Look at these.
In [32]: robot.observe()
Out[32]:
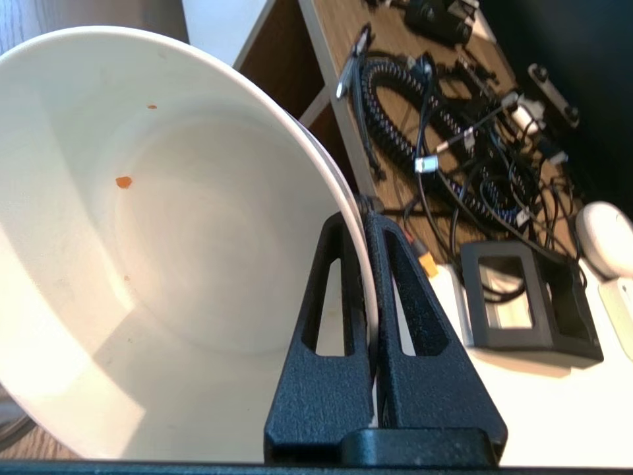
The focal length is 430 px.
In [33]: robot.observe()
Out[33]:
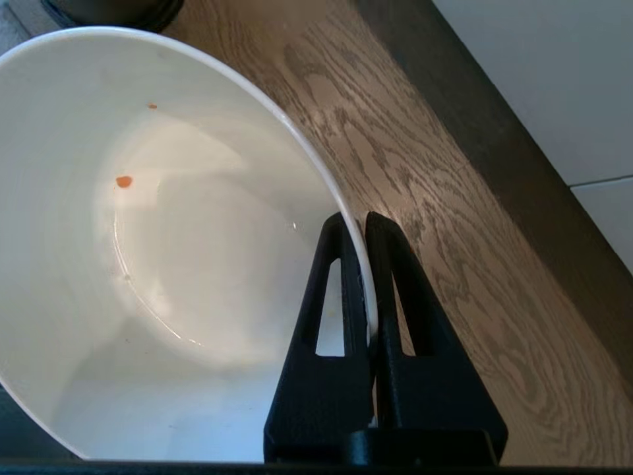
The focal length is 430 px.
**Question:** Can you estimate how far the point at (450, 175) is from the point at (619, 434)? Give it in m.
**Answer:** 0.48 m

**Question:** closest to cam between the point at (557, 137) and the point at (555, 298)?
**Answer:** the point at (557, 137)

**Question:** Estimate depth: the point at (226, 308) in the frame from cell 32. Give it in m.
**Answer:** 0.17 m

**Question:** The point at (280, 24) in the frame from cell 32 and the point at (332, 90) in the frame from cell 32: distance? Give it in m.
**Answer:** 0.18 m

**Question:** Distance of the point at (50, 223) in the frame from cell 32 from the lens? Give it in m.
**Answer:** 0.14 m

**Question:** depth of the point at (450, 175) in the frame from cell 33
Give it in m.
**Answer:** 0.64 m

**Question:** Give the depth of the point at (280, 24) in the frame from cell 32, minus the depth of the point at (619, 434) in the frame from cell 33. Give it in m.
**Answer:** -0.12 m

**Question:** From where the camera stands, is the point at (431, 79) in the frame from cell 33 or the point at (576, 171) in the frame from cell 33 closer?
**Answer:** the point at (576, 171) in the frame from cell 33

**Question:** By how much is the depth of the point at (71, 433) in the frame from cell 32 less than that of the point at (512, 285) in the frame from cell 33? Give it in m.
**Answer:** 0.51 m

